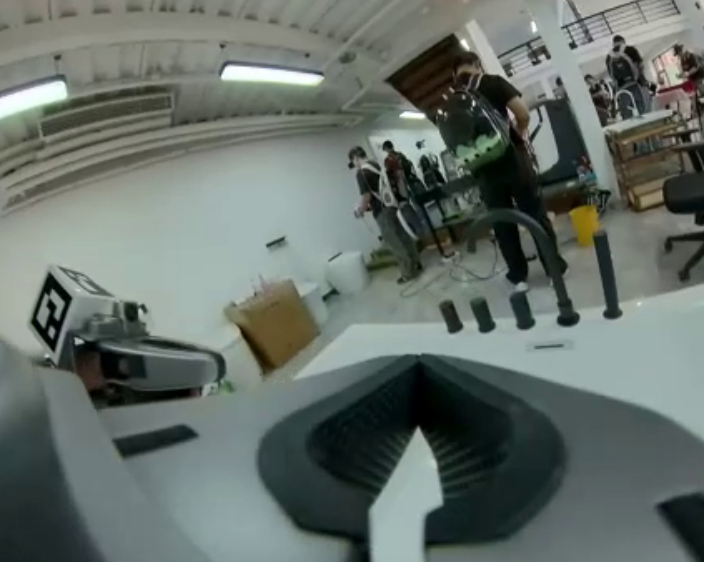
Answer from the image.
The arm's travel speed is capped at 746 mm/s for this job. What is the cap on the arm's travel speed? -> 746 mm/s
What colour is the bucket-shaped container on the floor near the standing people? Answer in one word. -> Yellow
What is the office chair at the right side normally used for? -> It is normally used for sitting on, usually at a desk.
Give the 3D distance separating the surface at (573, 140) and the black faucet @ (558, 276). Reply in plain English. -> The distance is about 2.91 meters.
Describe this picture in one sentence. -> A tilted, wide-angle view shows a gripper near a white surface with a dark curved faucet-like pipe and several short posts, while people wearing backpacks stand in a bright workshop-like room behind it.
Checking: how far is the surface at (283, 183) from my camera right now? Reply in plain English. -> It's roughly 3.41 meters from the lens.
